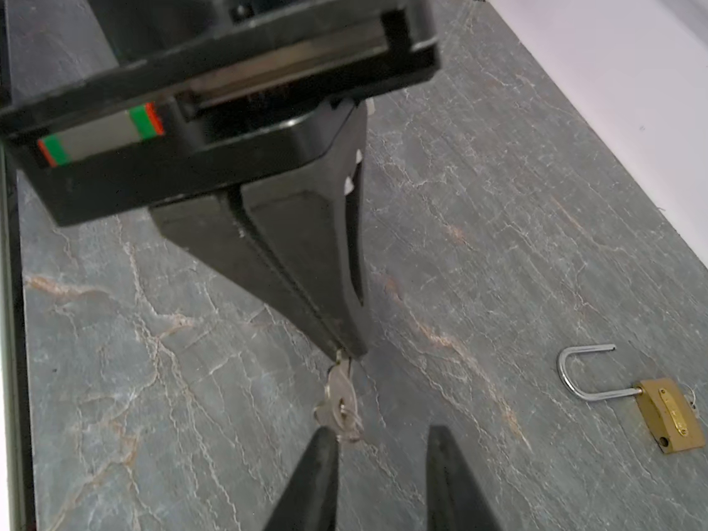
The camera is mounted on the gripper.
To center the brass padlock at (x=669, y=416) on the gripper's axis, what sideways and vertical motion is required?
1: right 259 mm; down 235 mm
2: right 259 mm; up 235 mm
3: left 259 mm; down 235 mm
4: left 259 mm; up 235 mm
1: right 259 mm; down 235 mm
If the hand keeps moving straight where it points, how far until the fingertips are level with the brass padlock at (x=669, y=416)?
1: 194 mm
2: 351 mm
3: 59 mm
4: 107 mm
1: 194 mm
